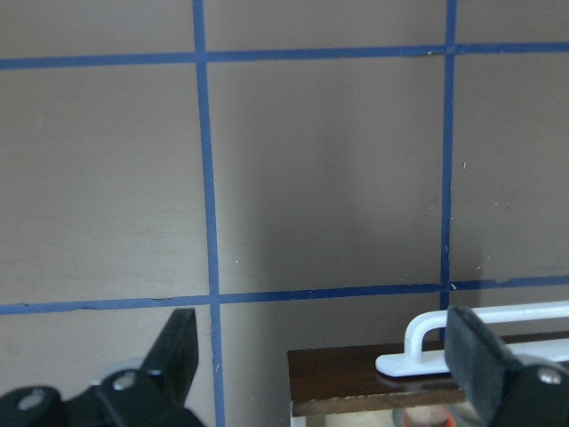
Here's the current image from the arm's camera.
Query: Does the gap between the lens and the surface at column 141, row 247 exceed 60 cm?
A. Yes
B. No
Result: B. No
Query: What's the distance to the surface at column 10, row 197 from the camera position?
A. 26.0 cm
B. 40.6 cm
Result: B. 40.6 cm
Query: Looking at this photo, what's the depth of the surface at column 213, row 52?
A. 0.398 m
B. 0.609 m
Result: A. 0.398 m
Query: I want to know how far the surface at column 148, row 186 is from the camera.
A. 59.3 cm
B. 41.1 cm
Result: B. 41.1 cm
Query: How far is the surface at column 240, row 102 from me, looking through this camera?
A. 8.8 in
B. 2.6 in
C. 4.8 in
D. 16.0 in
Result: D. 16.0 in
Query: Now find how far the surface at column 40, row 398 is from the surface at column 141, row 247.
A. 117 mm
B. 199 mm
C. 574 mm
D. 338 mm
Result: D. 338 mm
